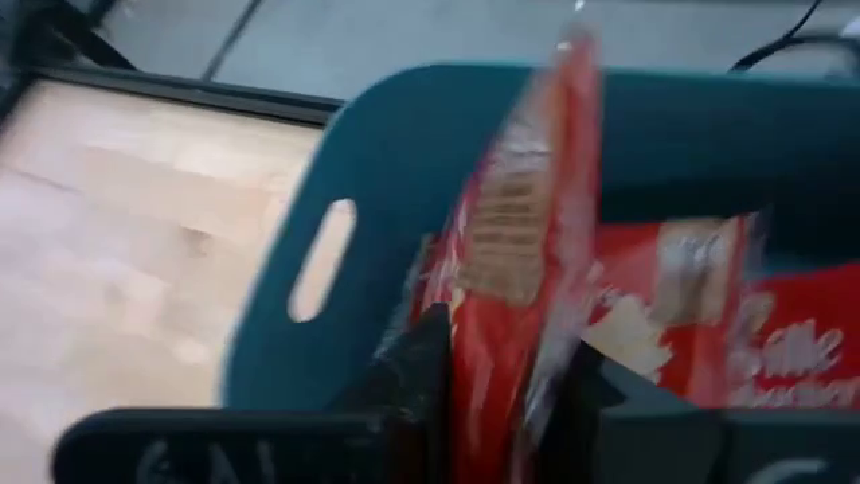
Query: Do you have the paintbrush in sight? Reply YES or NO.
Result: NO
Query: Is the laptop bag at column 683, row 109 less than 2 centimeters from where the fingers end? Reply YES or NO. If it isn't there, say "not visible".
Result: not visible
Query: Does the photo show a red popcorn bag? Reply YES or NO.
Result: YES
